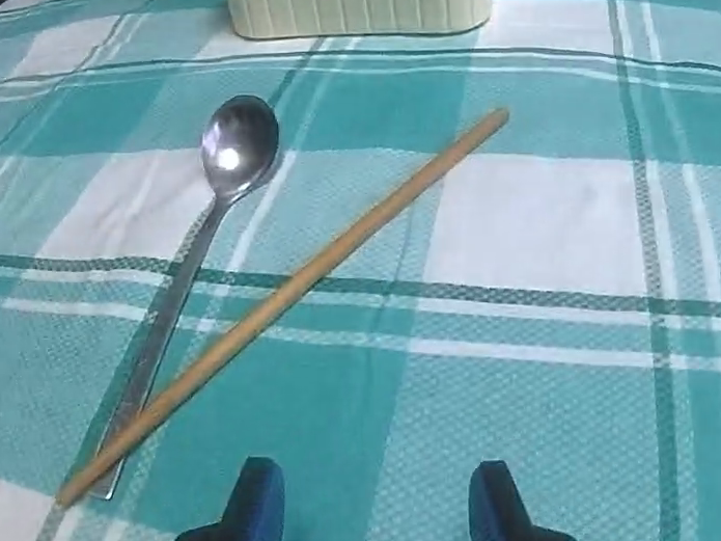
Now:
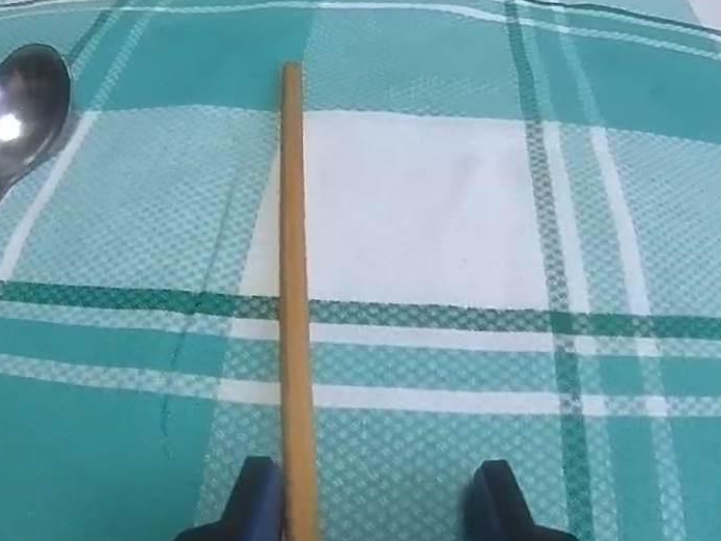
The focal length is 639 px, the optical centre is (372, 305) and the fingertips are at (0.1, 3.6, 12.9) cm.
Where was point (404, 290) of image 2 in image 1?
[541, 281]
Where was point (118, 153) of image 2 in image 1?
[319, 182]
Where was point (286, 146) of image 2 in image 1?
[449, 180]
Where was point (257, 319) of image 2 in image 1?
[436, 298]
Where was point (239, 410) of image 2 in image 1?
[423, 358]
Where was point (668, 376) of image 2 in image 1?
out of view
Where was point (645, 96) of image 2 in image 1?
out of view
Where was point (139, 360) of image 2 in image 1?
[348, 326]
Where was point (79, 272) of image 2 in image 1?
[297, 266]
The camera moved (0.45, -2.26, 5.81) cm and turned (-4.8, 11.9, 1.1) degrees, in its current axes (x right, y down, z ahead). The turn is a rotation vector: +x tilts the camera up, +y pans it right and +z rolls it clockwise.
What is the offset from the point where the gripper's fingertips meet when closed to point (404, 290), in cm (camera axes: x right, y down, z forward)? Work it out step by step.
Same point in image 1: (541, 281)
Lens distortion: small
Without the rotation = (541, 281) rotated by (4.8, -11.9, -1.1) degrees = (404, 227)
Disparity in y = 227 − 290 = -63 px
Pixels from centre = 227 − 305 = -78 px
Depth = (focal length × move down − pixels from centre × move ahead) ÷ disparity = (639 × (-2.26) − (-78) × 5.81) ÷ (-63) = (-1444.14 − (-453.18)) ÷ (-63) = -990.96 ÷ (-63) = 15.7 cm
Right of the camera = (x − centre x) × depth ÷ focal length = (404 − 372) × 15.7 ÷ 639 = 0.8 cm
Down from the camera = (y − centre y) × depth ÷ focal length = (290 − 305) × 15.7 ÷ 639 = -0.4 cm
From the fingertips = (right, down, depth) − fingertips = (0.8, -0.4, 15.7) − (0.1, 3.6, 12.9) = (0.7, -4.0, 2.8) cm
Between the fingers? no
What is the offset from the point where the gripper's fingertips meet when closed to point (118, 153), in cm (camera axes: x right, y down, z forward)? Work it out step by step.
Same point in image 1: (319, 182)
Lens distortion: too large to triangulate
Depth ≈ 18.6 cm
Right of the camera ≈ -8.0 cm
Down from the camera ≈ -4.8 cm
From the fingertips = (right, down, depth) − fingertips = (-8.0, -4.8, 18.6) − (0.1, 3.6, 12.9) = (-8.1, -8.4, 5.7) cm
Between the fingers? no
